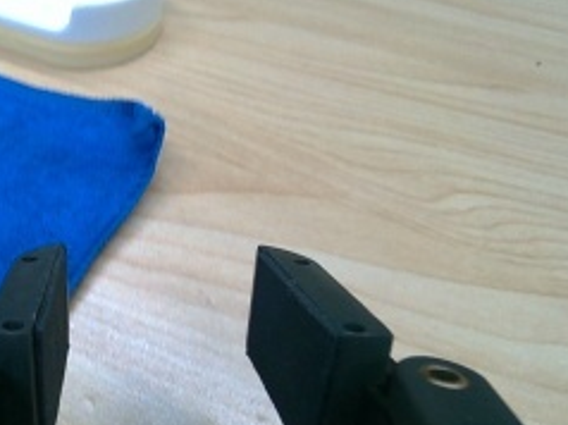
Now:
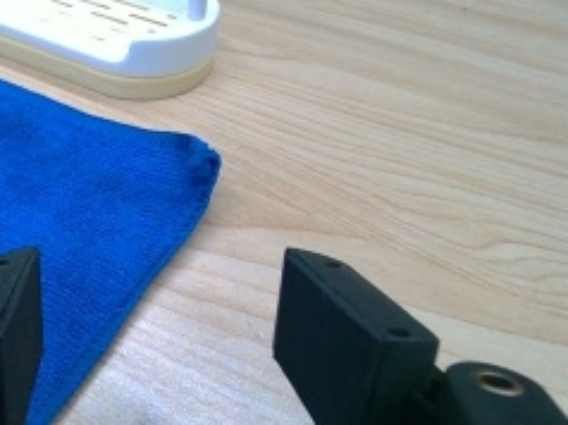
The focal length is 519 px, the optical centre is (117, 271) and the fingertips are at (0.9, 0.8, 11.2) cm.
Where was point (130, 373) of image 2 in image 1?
[77, 348]
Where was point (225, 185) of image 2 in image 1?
[174, 150]
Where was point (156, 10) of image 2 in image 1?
out of view
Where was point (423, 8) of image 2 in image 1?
out of view
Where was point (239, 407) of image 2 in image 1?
[191, 375]
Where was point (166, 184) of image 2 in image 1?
[112, 153]
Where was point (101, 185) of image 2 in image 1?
[47, 158]
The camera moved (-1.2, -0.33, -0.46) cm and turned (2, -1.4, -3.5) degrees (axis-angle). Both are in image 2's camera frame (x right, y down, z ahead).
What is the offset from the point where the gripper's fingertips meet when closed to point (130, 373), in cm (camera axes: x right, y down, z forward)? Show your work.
Match in image 1: (77, 348)
Lens distortion: small
Without the rotation = (77, 348) rotated by (-2, 1.4, 3.5) degrees = (84, 364)
Parallax in x = 84 - 130 = -46 px
Pixels from centre = 84 - 117 = -33 px
Depth = (focal length · move right - pixels from centre · move ahead) / parallax = (519 · (-1.2) - (-33) · (-0.46)) / (-46) = (-622.8 - 15.18) / (-46) = -637.98 / (-46) = 13.9 cm
Right of the camera = (x - centre x) · depth / focal length = (130 - 117) · 13.9 / 519 = 0.3 cm
Down from the camera = (y - centre y) · depth / focal length = (373 - 271) · 13.9 / 519 = 2.7 cm
Offset = (right, down, depth) - fingertips = (0.3, 2.7, 13.9) - (0.9, 0.8, 11.2) = (-0.6, 1.9, 2.7) cm
Between the fingers? no
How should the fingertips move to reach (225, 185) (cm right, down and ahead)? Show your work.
Match in image 1: (174, 150)
Lens distortion: small
Without the rotation = (174, 150) rotated by (-2, 1.4, 3.5) degrees = (193, 173)
Parallax in x = 193 - 225 = -32 px
Pixels from centre = 193 - 117 = 76 px
Depth = (focal length · move right - pixels from centre · move ahead) / parallax = (519 · (-1.2) - 76 · (-0.46)) / (-32) = (-622.8 - (-34.96)) / (-32) = -587.84 / (-32) = 18.4 cm
Right of the camera = (x - centre x) · depth / focal length = (225 - 117) · 18.4 / 519 = 3.8 cm
Down from the camera = (y - centre y) · depth / focal length = (185 - 271) · 18.4 / 519 = -3.0 cm
Offset = (right, down, depth) - fingertips = (3.8, -3.0, 18.4) - (0.9, 0.8, 11.2) = (2.9, -3.8, 7.2) cm
Between the fingers? no
